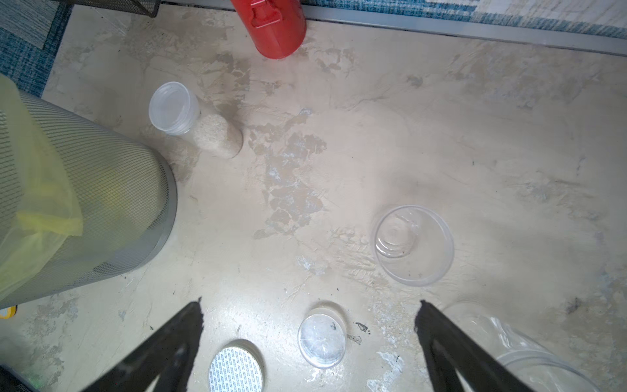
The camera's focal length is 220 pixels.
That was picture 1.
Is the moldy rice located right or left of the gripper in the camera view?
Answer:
left
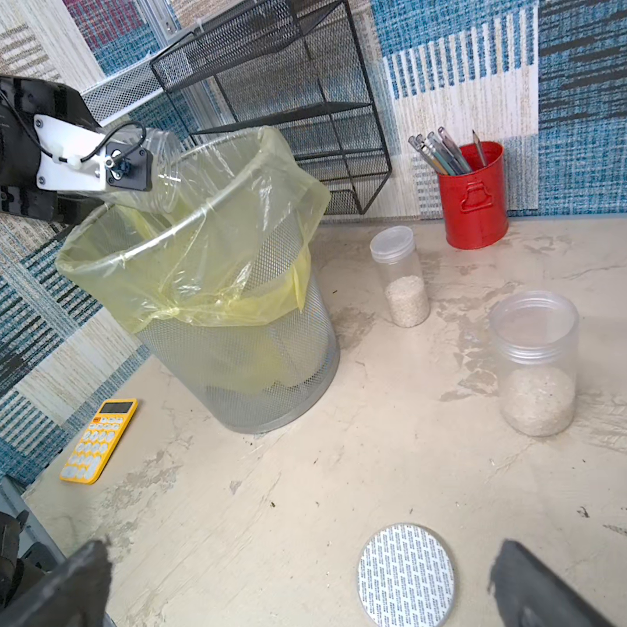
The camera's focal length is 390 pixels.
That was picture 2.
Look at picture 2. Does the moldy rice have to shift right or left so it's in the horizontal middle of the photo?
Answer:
left
